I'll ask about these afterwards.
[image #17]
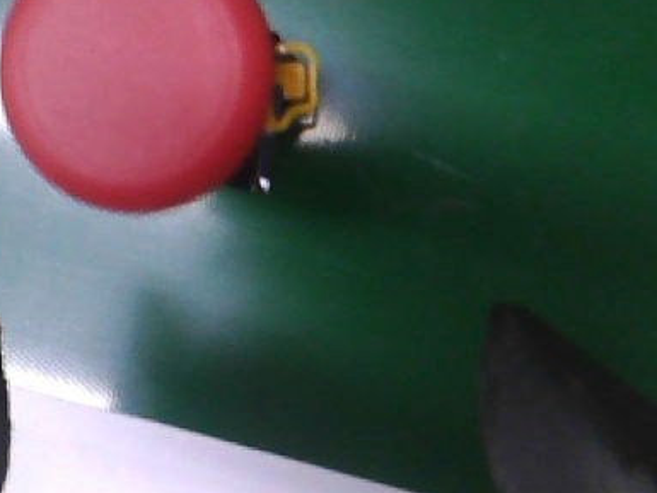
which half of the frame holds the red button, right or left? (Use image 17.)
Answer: Left.
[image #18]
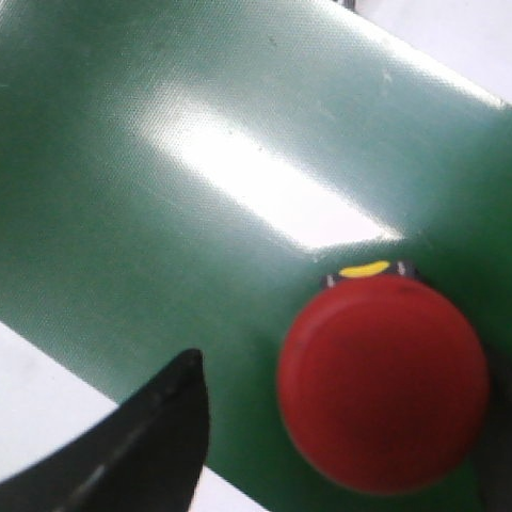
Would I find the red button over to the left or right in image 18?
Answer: Right.
